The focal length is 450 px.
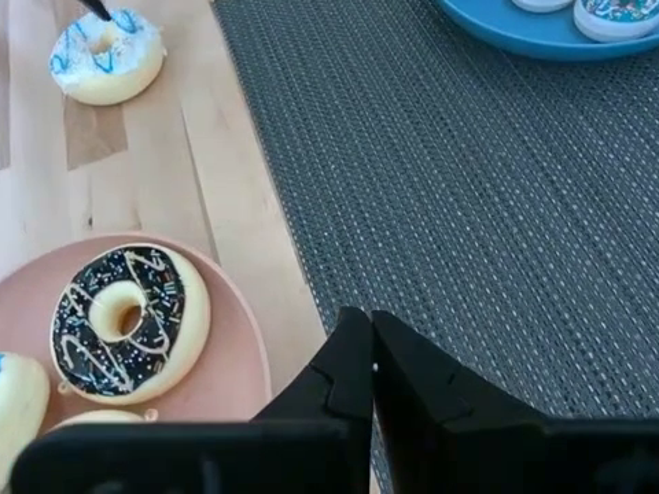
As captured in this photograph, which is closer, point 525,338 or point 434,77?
point 525,338

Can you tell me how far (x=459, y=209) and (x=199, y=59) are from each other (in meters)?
0.23

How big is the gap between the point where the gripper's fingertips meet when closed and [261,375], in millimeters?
118

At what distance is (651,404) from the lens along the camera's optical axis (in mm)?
203

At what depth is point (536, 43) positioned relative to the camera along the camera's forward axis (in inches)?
10.31

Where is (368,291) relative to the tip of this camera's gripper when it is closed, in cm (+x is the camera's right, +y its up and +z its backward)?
(1.2, -0.5, -13.7)

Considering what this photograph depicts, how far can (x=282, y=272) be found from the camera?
0.26m

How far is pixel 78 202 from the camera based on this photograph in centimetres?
30.2

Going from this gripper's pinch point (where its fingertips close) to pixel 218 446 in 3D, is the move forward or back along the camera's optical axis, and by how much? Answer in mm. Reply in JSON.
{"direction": "back", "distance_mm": 73}

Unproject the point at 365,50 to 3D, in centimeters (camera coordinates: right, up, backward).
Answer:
(2.6, 14.2, -32.5)

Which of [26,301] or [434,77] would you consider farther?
[434,77]

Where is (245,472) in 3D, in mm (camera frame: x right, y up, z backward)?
(-7, -19, -37)

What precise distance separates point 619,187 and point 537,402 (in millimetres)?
131

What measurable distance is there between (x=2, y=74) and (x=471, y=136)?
15.20 inches

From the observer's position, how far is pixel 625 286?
228 millimetres

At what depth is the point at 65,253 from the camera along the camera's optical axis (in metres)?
0.25

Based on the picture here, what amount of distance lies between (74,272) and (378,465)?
197mm

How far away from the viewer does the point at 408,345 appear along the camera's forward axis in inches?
3.34

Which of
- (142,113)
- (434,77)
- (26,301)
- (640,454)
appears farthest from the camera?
(142,113)

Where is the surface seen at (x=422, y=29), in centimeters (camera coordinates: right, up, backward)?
(6.7, 15.8, -32.7)

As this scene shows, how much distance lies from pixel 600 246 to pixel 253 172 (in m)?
0.21

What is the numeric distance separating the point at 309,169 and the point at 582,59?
176 millimetres

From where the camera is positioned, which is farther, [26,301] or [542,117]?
[542,117]

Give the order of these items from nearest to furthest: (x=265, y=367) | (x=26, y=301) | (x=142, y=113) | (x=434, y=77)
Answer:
(x=265, y=367), (x=26, y=301), (x=434, y=77), (x=142, y=113)

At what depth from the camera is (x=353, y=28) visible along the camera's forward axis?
0.34 m

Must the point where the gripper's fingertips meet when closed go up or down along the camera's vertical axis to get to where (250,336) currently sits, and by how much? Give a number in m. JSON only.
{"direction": "down", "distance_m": 0.026}

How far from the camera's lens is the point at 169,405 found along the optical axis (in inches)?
8.94
